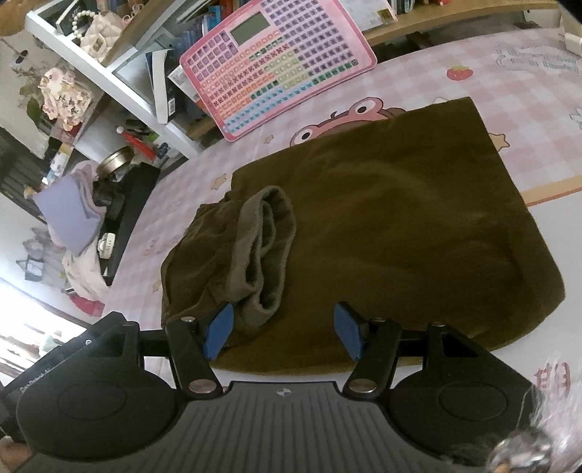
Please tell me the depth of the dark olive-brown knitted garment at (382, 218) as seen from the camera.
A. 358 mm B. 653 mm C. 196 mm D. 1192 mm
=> C
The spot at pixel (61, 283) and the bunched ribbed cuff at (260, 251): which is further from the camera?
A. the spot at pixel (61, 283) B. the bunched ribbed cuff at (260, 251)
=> A
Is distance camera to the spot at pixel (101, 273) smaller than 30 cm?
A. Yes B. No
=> B
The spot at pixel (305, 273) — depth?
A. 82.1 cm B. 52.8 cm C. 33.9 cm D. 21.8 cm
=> D
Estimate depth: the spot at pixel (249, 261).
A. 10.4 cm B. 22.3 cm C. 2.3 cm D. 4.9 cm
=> B
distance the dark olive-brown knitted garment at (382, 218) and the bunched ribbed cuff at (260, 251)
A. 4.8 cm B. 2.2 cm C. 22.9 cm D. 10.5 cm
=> D
